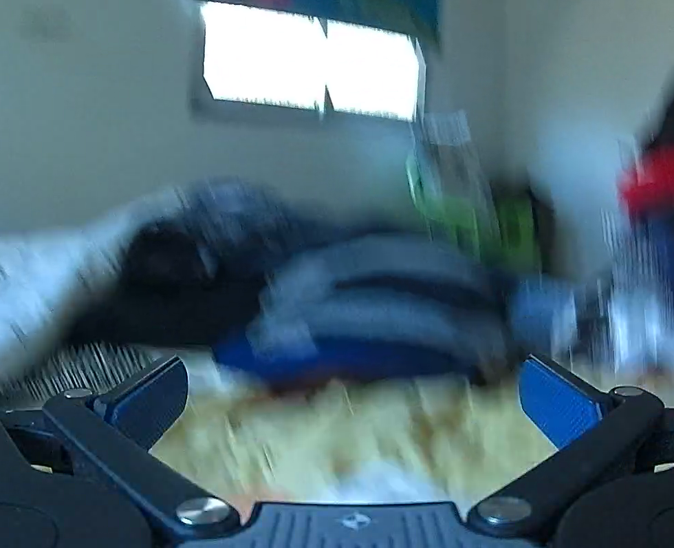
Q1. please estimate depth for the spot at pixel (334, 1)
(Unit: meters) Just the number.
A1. 1.961

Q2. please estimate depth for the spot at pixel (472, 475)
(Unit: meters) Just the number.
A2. 0.369

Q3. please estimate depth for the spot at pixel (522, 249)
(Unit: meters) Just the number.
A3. 2.130

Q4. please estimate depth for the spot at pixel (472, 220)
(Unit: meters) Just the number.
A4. 1.926

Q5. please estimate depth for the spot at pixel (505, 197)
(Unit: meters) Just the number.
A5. 2.273

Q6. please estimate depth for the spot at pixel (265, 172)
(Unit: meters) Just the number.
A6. 1.996

